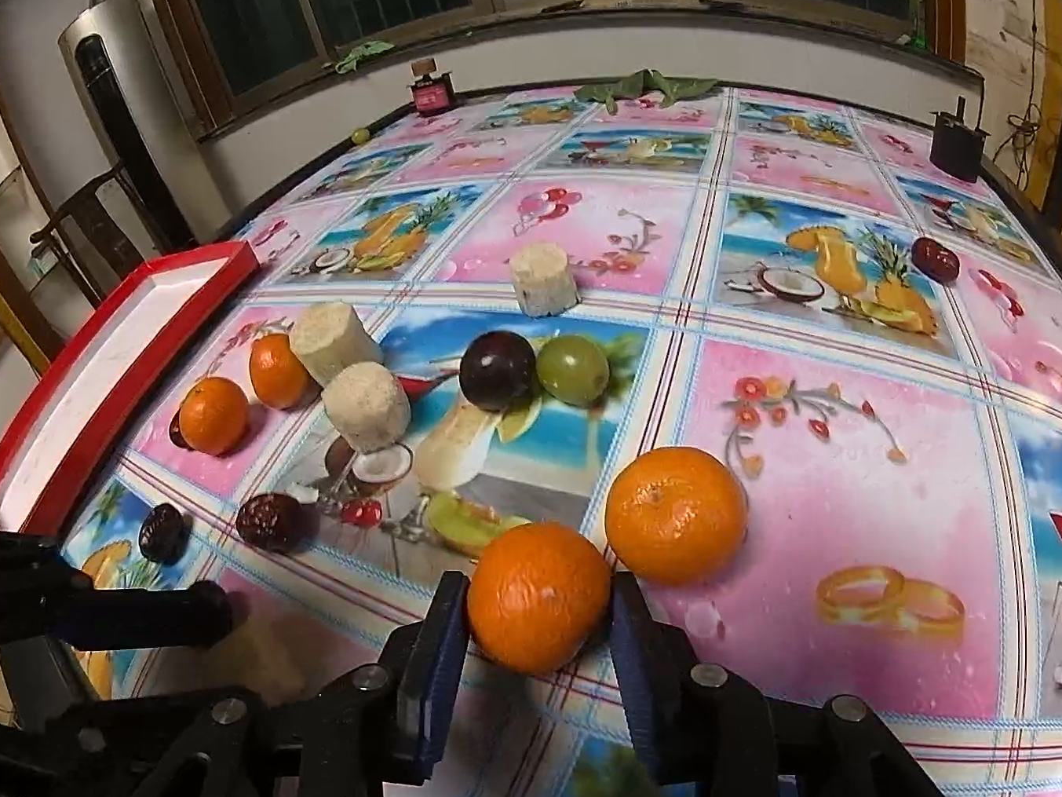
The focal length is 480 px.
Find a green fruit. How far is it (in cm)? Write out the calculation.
Position in the image: (571, 366)
Edge pixels: (537, 370), (609, 370)
Span in the image = 609 − 537 = 72 px
Physical span ≈ 2.5 cm
Distance from the camera = focal length × physical span / span in the image = 480 × 2.5 / 72 = 16.7 cm
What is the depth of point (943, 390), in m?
0.146
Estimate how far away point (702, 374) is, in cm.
17.3
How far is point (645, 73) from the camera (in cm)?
41.8
